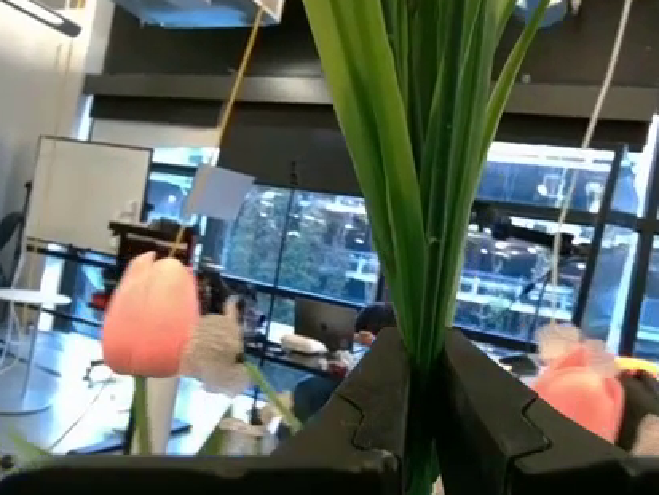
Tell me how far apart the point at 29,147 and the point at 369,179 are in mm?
5077

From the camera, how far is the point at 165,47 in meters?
4.412

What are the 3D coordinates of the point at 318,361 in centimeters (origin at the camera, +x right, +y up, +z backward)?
(-4.0, -45.7, -206.9)

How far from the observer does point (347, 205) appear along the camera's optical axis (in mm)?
3589

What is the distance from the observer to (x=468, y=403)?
2.86 inches

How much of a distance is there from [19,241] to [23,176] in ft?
2.161

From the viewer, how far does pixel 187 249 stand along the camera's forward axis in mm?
2296

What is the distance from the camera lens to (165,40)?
442.0 cm

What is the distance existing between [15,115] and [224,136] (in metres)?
1.757

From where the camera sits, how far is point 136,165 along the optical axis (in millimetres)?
4087

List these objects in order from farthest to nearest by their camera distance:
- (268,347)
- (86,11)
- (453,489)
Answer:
(86,11) > (268,347) > (453,489)

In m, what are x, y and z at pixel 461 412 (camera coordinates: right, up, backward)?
(0.020, -0.025, -0.076)

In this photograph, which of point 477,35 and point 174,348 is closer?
point 477,35

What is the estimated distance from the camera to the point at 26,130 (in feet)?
14.577

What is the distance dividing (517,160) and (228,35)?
243.1 cm

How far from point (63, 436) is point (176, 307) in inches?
122.90

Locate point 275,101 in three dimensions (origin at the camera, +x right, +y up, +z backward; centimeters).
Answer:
(-39.2, 108.1, -391.9)

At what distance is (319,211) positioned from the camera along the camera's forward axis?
3669 millimetres

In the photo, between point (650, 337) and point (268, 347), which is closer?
point (268, 347)

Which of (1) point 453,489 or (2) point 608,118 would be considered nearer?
(1) point 453,489

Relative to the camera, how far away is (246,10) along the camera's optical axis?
11.675 ft

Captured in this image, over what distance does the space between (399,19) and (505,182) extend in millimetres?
3372

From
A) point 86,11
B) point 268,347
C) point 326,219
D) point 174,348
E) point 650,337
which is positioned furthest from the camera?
point 86,11
